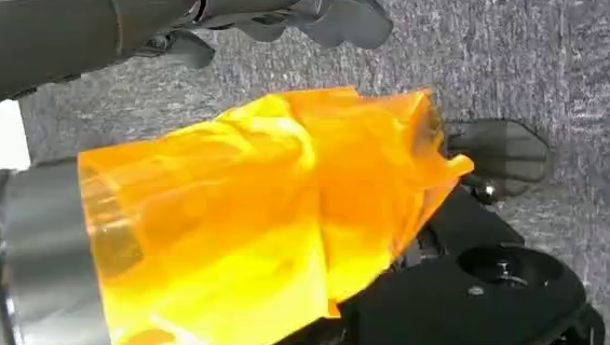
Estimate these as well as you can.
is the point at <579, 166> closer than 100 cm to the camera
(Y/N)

Y

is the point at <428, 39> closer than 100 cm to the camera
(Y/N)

Y

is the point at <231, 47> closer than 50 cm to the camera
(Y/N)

N

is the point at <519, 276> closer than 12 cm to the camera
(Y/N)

N

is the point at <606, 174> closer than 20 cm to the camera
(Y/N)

N

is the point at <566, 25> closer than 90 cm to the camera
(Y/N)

Y

